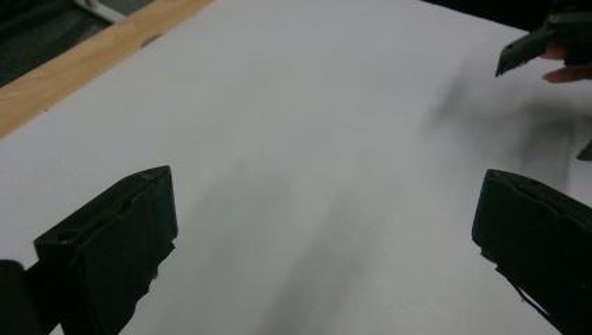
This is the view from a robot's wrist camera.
**Question:** how far is the spot at (383, 62) from the spot at (247, 67) in real life
(Unit: cm)
**Answer:** about 15.1 centimeters

**Question:** how far is the spot at (493, 198) from the spot at (197, 299) in real life
(Unit: cm)
**Answer:** about 17.8 centimeters

**Question:** how far is the spot at (321, 49) from the spot at (503, 41) in real life
(Unit: cm)
**Answer:** about 22.9 centimeters

**Question:** Order the spot at (503, 41) and the spot at (465, 166) by distance to the camera: which is closest?
**Answer:** the spot at (465, 166)

**Question:** How far from the camera would you say the spot at (383, 62) is (cm)?
**Answer:** about 33.9 centimeters

**Question:** Looking at this photo, is the spot at (493, 198) or the spot at (247, 67) farther from where the picture was taken?
**Answer:** the spot at (247, 67)

**Question:** Assess if the spot at (321, 49) is at a larger distance from the camera than the spot at (197, 299). True or false?
**Answer:** true

